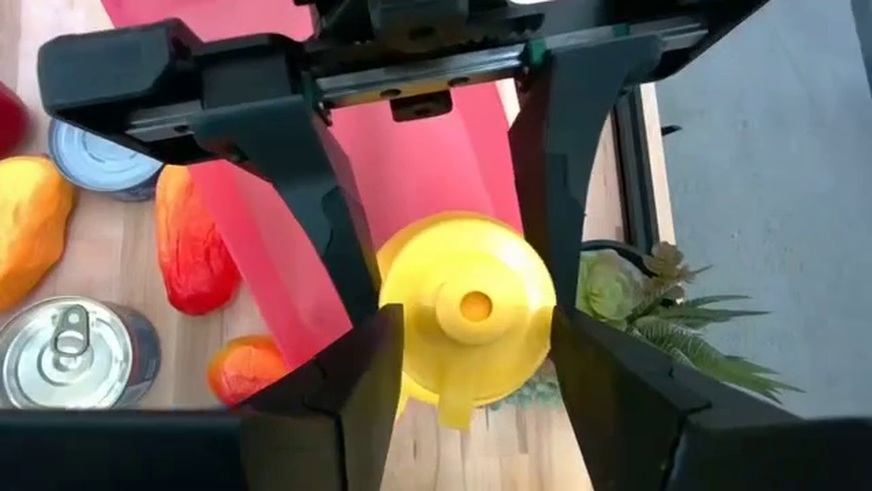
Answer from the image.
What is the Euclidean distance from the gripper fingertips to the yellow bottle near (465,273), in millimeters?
13 millimeters

